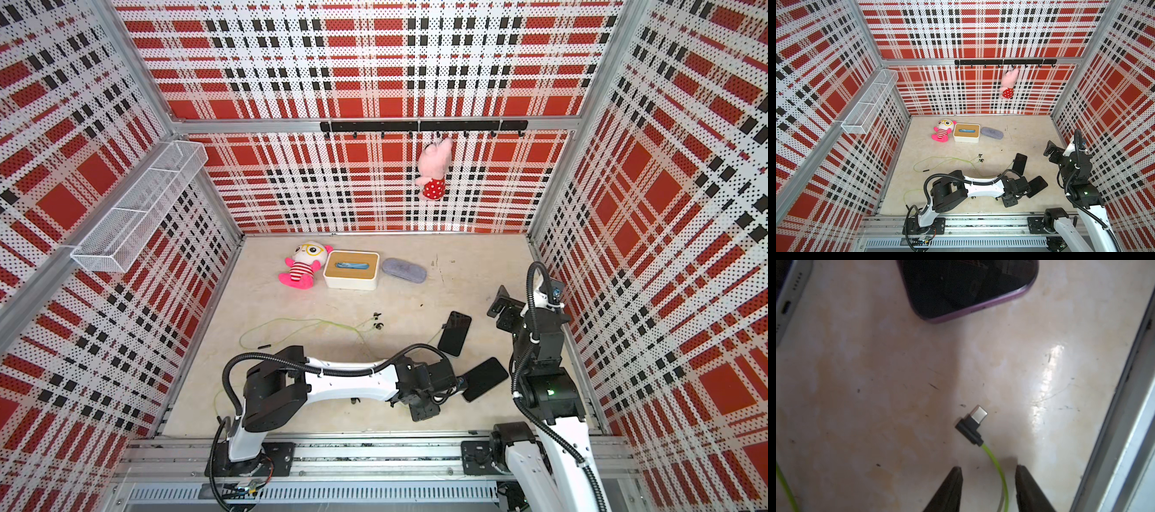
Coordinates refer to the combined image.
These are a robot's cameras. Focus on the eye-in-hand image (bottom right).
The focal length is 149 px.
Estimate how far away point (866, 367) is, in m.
0.096
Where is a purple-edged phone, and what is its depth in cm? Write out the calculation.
Location: (967, 289)
Endpoints: (905, 291), (1026, 291)
Size in pixels = 1026 - 905 = 121 px
Real size ≈ 6.6 cm
Depth = focal length * real size / size in pixels = 149 * 6.6 / 121 = 8.1 cm
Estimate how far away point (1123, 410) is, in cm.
9.3
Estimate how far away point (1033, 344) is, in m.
0.088
